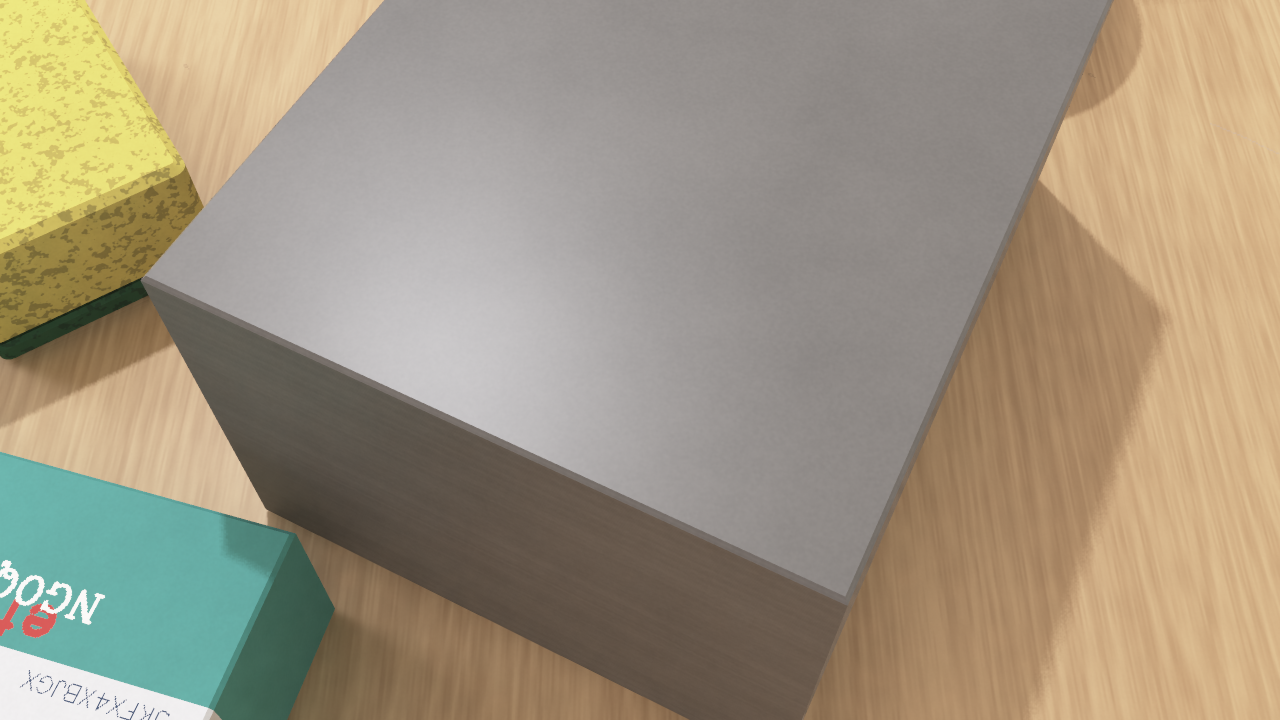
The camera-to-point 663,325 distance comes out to 205mm.
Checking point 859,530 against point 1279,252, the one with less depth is point 859,530.
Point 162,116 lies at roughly 345mm from the camera.
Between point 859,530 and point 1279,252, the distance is 196mm.
